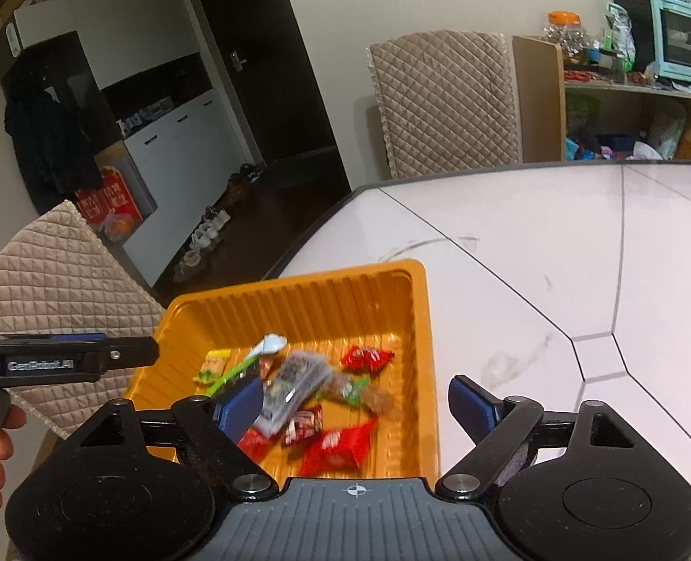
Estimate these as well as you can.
**Question:** How far into the scene is pixel (132,93), counting from the camera (inches)? Just the number.
**Answer:** 70.6

**Question:** Is pixel (89,179) out past 130 inches from the camera? Yes or no?
**Answer:** no

**Question:** Can you tell me which is farther away, pixel (508,191) or pixel (424,515)?
**Answer:** pixel (508,191)

**Question:** Which has the larger depth value, pixel (256,333) or pixel (483,445)?
**Answer:** pixel (256,333)

**Question:** From this vantage point, how far off is pixel (258,94) (inches)? Just the number.
**Answer:** 106.5

**Question:** Taking depth into account, what's the distance between pixel (424,515) and pixel (483,445) (inches)? Just the number.
**Answer:** 1.1

